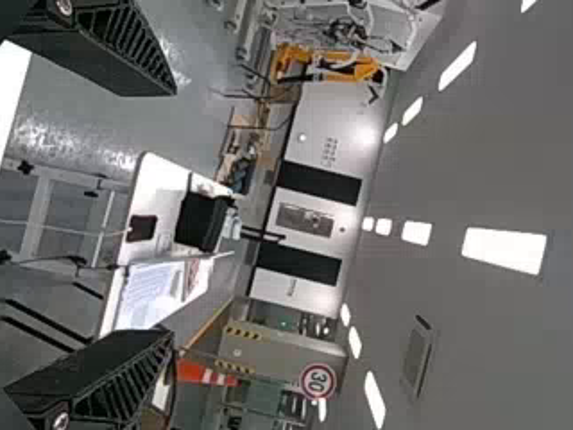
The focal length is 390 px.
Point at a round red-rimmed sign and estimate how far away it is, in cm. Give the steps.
Location: (319, 375)
Opposite edges: (301, 381), (335, 381)
Apparent span = 335 - 301 = 34 px
Physical span ≈ 45.7 cm
Distance from the camera = focal length × physical span / apparent span = 390 × 45.7 / 34 = 524.2 cm
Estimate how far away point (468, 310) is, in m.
3.330
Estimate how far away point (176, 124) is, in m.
3.007
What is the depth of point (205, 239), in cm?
143.7
